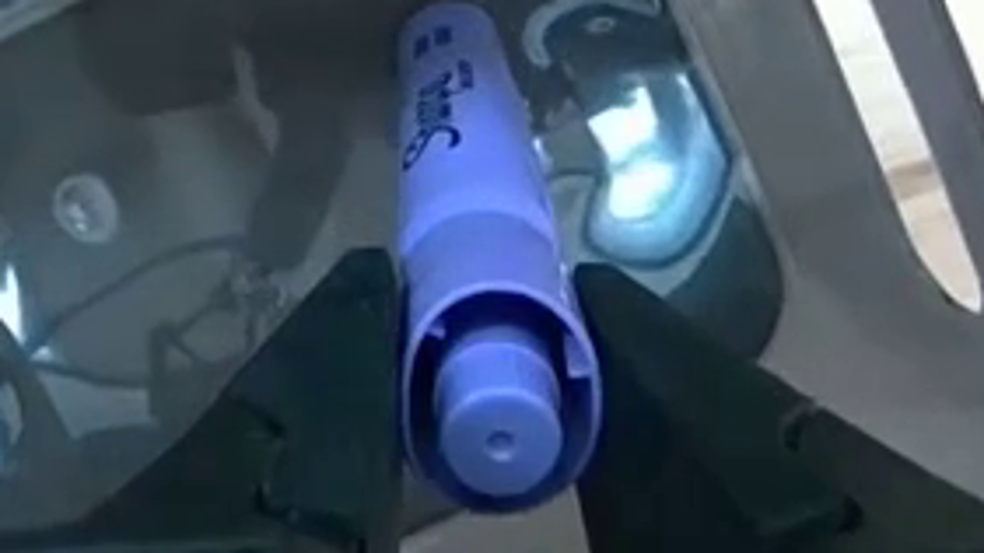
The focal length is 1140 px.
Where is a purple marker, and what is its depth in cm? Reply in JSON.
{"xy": [499, 358], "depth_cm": 8.6}
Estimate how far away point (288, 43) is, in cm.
19.9
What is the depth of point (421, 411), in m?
0.088
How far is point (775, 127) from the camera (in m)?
0.206
